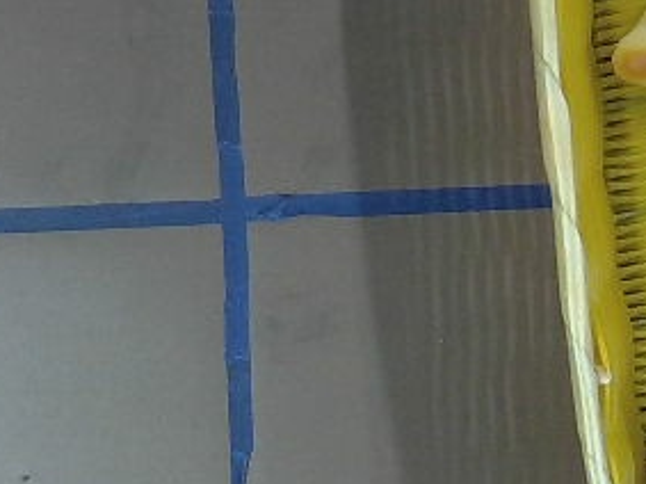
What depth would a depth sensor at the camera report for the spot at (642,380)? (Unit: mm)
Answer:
431 mm
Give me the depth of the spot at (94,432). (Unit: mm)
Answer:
434 mm
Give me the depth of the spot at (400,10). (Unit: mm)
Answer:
426 mm
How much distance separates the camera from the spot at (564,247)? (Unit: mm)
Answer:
359 mm
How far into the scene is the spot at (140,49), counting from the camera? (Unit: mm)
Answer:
421 mm
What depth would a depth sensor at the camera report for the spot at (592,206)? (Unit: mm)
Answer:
387 mm
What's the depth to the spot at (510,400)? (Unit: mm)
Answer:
442 mm
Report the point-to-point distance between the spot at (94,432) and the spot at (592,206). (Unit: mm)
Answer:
217 mm
